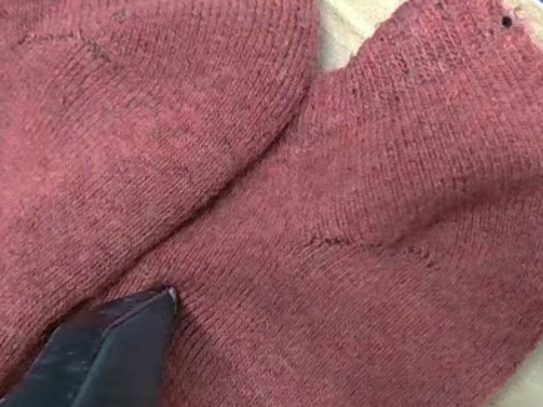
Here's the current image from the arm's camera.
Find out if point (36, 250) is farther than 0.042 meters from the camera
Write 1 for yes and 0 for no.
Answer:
1
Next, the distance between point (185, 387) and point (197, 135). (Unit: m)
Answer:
0.043 meters
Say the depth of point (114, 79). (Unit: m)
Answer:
0.102 meters
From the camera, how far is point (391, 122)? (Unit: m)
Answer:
0.098 meters
